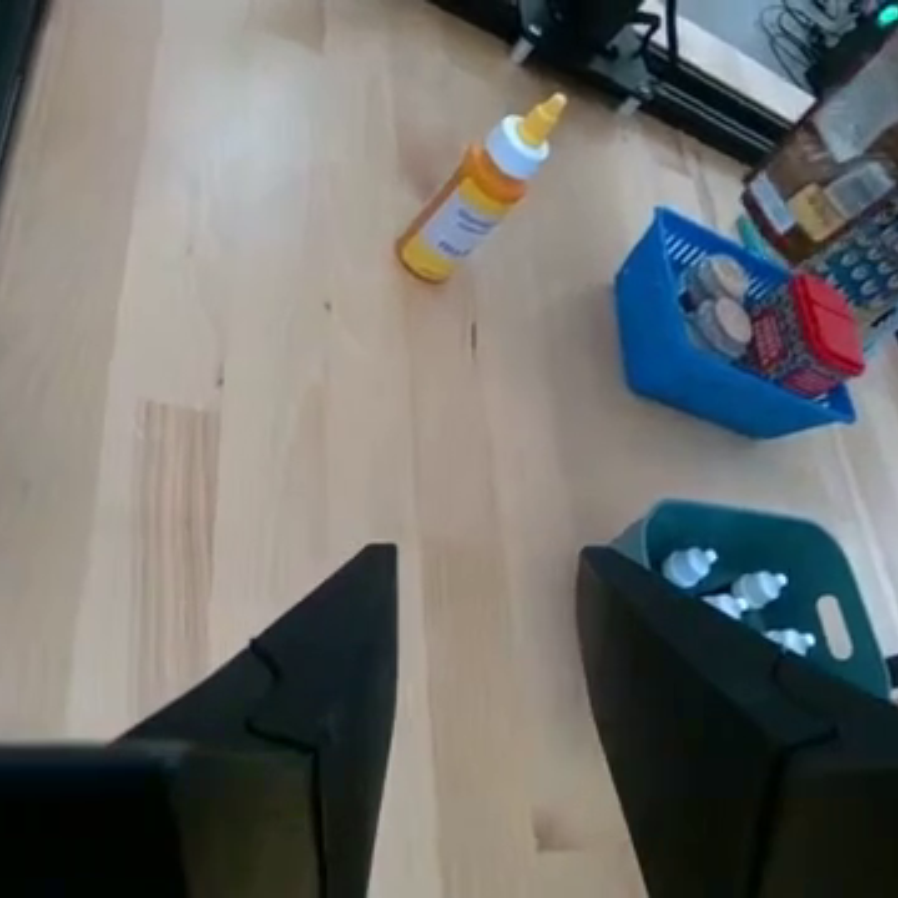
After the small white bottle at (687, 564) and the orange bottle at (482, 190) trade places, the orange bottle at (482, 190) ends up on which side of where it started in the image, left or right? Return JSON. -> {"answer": "right"}
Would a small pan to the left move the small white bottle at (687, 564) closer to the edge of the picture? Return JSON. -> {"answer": "yes"}
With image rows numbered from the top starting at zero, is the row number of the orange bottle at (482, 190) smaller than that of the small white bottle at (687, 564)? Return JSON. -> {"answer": "yes"}
